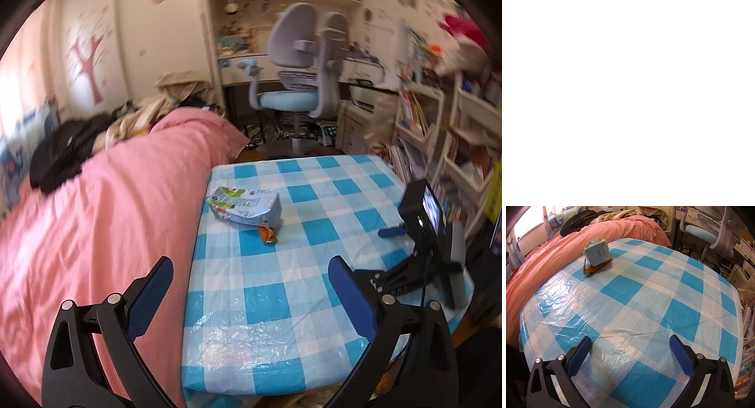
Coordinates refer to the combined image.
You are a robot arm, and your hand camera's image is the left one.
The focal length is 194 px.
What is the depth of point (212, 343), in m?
0.188
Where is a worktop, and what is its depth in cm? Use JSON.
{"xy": [282, 301], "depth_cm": 22.9}
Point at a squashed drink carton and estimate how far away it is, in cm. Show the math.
Pixel: (244, 205)
Edge pixels: (207, 200), (281, 210)
Apparent size = √((281 - 207)² + (210 - 200)²) = 75 px
Actual size ≈ 13.0 cm
Distance from the camera = focal length × actual size / apparent size = 194 × 13.0 / 75 = 33.6 cm
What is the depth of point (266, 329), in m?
0.201
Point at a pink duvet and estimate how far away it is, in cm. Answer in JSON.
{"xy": [104, 220], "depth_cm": 29.9}
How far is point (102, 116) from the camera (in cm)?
74.5
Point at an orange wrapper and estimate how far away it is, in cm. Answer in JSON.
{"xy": [267, 234], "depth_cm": 30.4}
